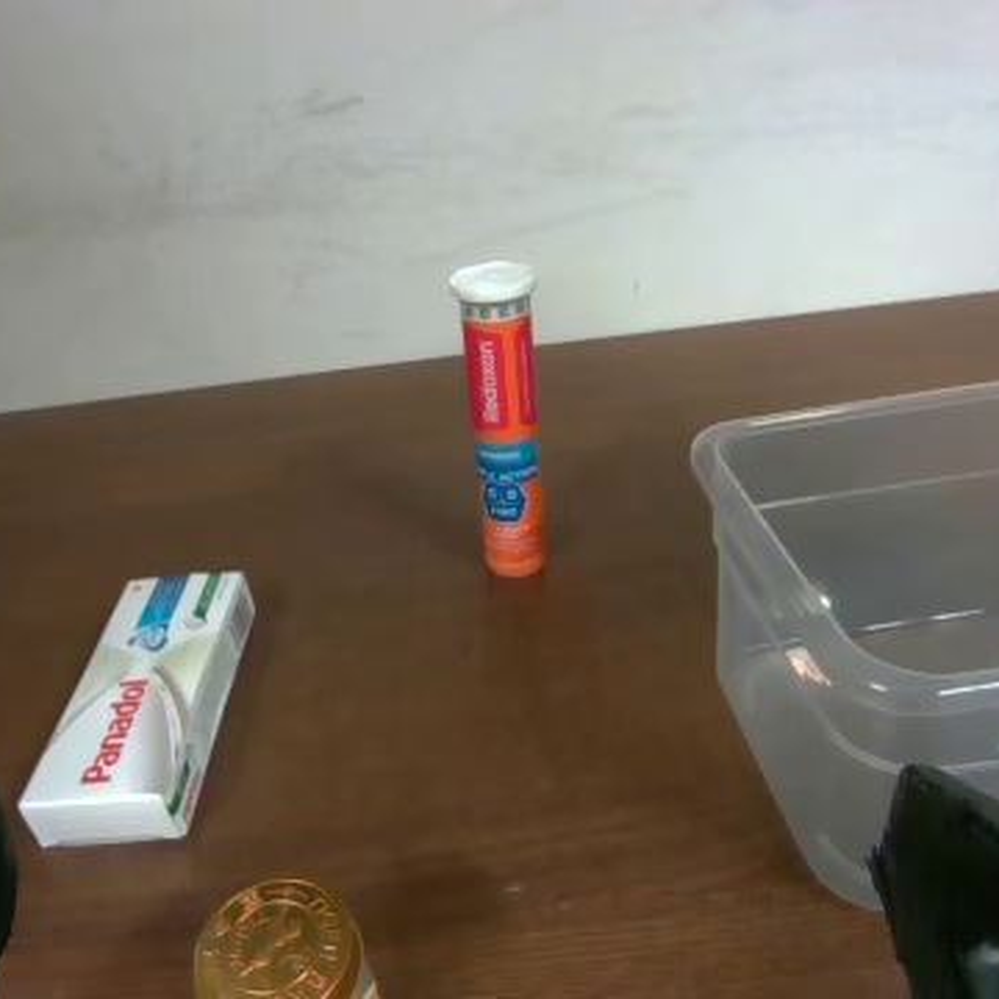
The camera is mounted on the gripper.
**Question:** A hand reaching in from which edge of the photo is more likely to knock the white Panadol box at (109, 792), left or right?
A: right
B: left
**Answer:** B

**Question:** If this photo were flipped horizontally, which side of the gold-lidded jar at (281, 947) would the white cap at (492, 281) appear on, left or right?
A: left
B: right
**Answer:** A

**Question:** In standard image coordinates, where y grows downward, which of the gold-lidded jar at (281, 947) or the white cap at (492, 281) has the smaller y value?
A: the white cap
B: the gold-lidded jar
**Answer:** A

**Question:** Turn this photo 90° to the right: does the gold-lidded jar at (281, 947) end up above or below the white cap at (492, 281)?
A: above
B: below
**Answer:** A

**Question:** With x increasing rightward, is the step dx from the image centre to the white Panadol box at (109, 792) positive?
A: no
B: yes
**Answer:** A

